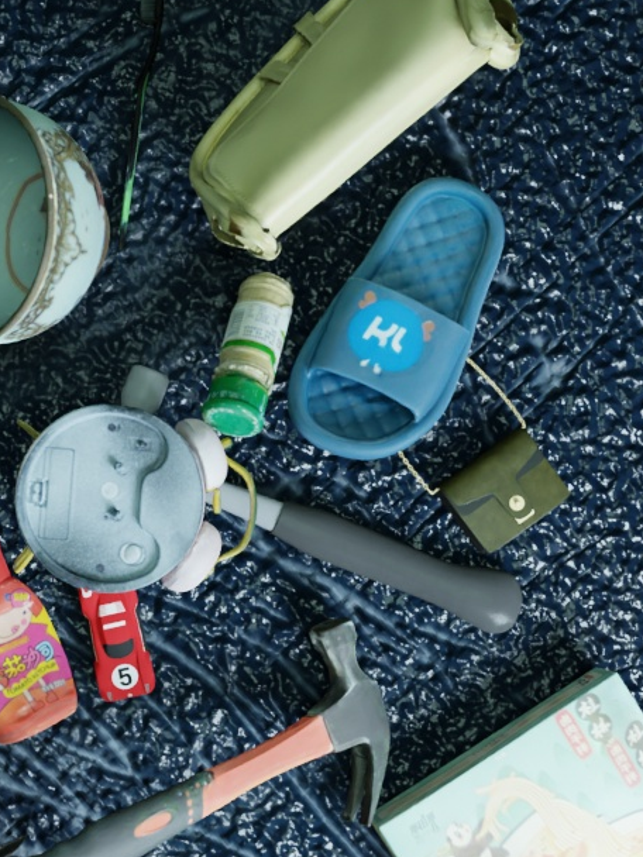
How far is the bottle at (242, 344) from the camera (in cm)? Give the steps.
Opposite edges: (270, 272), (227, 436)
Actual span ≈ 11.2 cm
Span in the image = √((270 - 227)² + (436 - 272)²) = 170 px
Focal length ≈ 1290 px
Distance = focal length × actual span / span in the image = 1290 × 11.2 / 170 = 85.0 cm
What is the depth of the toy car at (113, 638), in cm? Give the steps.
Opposite edges: (108, 593), (130, 698)
Actual span ≈ 7.2 cm
Span in the image = √((130 - 108)² + (698 - 593)²) = 107 px
Distance = focal length × actual span / span in the image = 1290 × 7.2 / 107 = 86.8 cm
